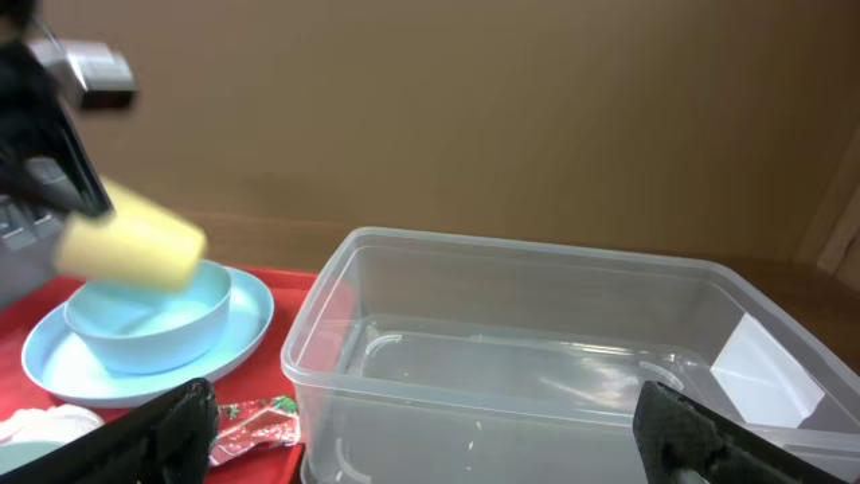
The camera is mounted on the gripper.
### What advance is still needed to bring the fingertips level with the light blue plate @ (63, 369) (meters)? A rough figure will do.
About 0.18 meters

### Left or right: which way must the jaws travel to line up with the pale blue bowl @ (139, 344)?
Left

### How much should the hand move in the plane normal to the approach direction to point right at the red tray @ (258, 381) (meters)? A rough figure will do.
Left 0.13 meters, down 0.17 meters

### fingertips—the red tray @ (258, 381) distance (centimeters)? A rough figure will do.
About 29 centimeters

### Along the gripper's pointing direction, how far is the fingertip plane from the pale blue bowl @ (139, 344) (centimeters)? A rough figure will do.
About 17 centimeters

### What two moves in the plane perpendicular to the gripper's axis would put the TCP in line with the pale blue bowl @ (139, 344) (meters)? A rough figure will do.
Left 0.20 meters, down 0.12 meters

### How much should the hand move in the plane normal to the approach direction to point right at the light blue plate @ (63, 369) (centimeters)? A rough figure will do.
Left 28 centimeters, down 15 centimeters

